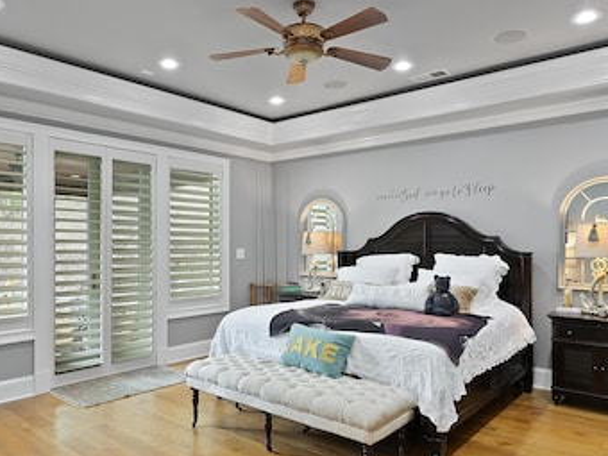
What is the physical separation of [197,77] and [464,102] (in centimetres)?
242

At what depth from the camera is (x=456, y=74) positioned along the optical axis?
4.66m

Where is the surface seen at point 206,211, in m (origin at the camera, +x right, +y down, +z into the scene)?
(-1.15, -0.18, 5.90)

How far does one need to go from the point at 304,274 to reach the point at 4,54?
3.97 meters

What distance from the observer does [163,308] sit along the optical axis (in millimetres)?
5381

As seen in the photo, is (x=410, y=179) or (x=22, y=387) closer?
(x=22, y=387)

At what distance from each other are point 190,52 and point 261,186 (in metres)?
2.82

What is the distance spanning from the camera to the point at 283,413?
3.04 m

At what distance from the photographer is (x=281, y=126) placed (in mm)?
6221

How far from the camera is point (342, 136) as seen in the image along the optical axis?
583cm

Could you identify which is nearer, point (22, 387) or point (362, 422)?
point (362, 422)

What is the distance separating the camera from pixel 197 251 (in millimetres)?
5780

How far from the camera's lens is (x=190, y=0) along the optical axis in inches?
125

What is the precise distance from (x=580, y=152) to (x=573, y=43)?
983 millimetres

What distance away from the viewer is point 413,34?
3.78 metres

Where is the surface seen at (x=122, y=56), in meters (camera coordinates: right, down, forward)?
(-1.48, -1.38, 4.09)

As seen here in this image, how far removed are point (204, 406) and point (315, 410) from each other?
1.55m

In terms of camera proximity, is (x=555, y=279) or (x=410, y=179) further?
(x=410, y=179)

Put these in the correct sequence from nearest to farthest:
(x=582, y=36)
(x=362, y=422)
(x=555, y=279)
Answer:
(x=362, y=422), (x=582, y=36), (x=555, y=279)

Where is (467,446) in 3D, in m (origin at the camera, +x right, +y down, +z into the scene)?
(1.06, 1.43, 3.37)

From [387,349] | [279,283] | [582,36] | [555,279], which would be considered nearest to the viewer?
[387,349]

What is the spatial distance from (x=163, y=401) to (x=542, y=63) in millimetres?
4185

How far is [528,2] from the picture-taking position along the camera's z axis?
3.32 meters
